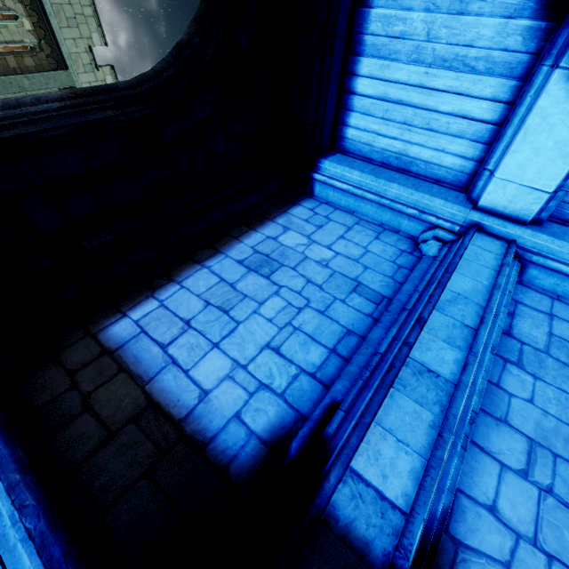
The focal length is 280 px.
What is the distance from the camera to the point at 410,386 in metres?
2.15

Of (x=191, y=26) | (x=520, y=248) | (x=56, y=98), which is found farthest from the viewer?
(x=520, y=248)

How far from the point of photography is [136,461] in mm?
2043

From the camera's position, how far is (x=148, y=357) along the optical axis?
8.61 feet

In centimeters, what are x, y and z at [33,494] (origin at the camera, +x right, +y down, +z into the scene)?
(-143, 120, 162)

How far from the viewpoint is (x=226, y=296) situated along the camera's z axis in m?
3.19

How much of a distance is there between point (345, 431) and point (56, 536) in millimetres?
1736

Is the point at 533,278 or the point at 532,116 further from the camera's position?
the point at 533,278

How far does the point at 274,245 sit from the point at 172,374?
6.84 ft

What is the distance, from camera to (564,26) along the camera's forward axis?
8.69 feet

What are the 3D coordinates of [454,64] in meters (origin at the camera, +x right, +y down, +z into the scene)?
(2.09, -2.71, 3.50)

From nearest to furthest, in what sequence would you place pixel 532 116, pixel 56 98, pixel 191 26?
pixel 56 98 < pixel 532 116 < pixel 191 26

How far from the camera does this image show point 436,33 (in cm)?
345

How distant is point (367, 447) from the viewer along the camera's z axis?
184cm

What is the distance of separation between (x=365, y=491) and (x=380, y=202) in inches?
144

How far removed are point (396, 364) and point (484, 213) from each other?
8.91ft

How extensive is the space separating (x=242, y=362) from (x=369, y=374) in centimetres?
113

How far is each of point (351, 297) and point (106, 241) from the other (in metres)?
2.85

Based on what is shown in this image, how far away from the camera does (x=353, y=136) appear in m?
4.74

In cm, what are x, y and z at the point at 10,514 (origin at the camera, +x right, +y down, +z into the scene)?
(-150, 125, 155)

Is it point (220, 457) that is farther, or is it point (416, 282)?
point (416, 282)

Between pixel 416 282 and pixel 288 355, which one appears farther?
pixel 416 282

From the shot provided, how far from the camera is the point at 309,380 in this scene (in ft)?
8.36
